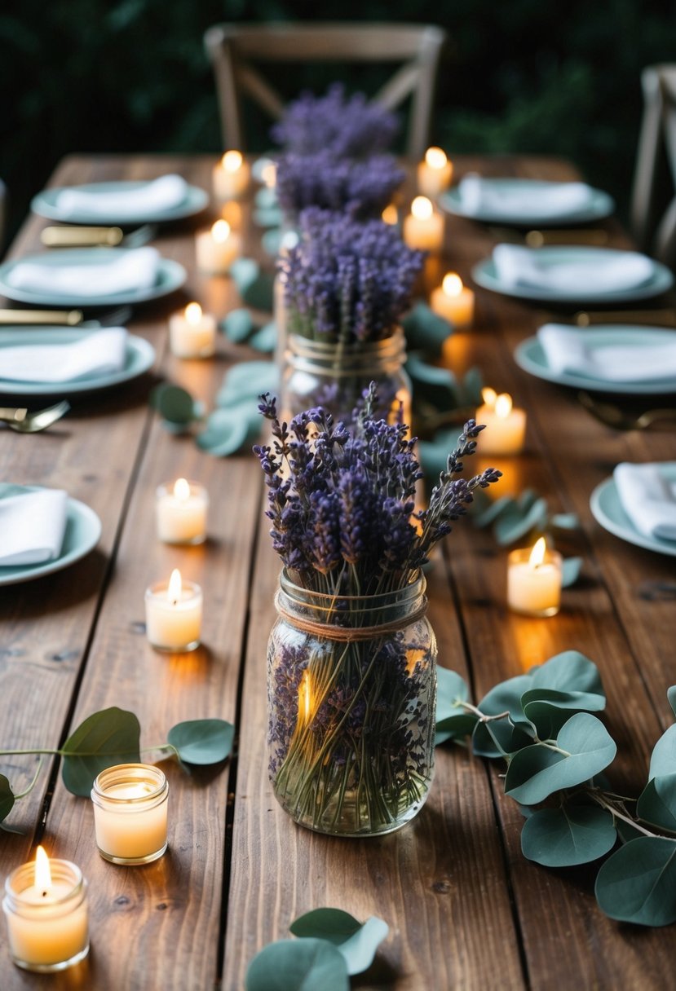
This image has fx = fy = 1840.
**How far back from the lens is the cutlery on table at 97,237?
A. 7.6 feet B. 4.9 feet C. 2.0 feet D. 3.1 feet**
A

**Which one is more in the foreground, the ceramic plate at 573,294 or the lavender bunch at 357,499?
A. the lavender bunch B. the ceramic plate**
A

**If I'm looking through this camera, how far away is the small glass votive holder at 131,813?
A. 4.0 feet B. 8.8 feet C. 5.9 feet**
A

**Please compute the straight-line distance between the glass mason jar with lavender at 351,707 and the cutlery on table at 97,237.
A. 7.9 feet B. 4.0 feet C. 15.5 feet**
B

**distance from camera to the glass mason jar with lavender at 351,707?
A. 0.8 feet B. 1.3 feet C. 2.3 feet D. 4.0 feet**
D

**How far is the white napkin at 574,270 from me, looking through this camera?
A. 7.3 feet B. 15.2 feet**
A

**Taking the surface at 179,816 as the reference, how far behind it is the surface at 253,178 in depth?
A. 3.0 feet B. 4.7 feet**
B

